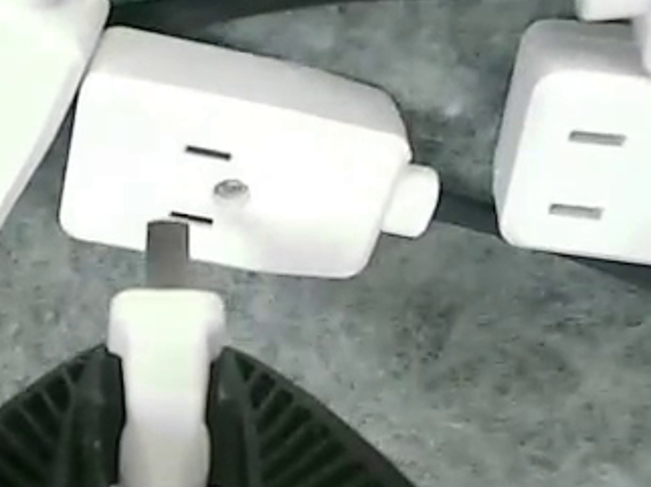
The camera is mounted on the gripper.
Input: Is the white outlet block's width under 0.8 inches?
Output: No.
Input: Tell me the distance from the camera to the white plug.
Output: 4.8 inches.
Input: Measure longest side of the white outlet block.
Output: 2.3 inches.
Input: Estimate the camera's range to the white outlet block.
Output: 5.5 inches.
